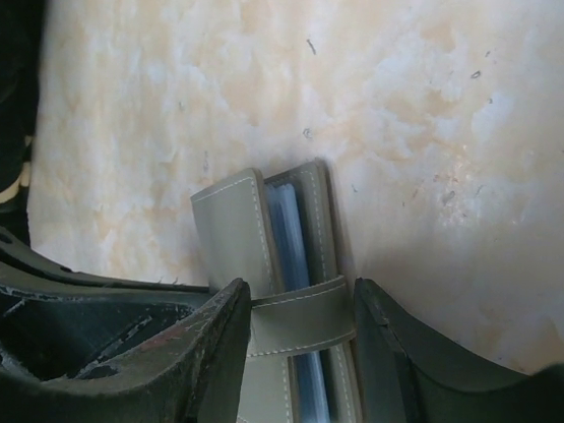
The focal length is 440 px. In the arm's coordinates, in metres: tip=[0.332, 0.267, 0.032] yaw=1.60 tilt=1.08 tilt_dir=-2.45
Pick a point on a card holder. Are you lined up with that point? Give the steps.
Card holder: at (302, 320)
Spot straight below the gripper: (304, 287)
Offset right in the image ~ 0.005 m
Offset up in the image ~ -0.009 m
Image right, in the arm's axes = (cos(yaw), sin(yaw)) = (cos(1.60), sin(1.60)) = (-0.029, 1.000)
Image up, in the arm's axes = (-sin(yaw), cos(yaw)) = (-1.000, -0.029)
Move = offset right * image right + offset up * image up = 0.005 * (-0.029, 1.000) + (-0.009) * (-1.000, -0.029) = (0.009, 0.005) m
New position = tip + move = (0.332, 0.267) + (0.009, 0.005) = (0.341, 0.272) m
Length of the move = sqrt(0.009**2 + 0.005**2) = 0.010 m
Lined up (within 0.02 m)? 0.010 < 0.02, so yes
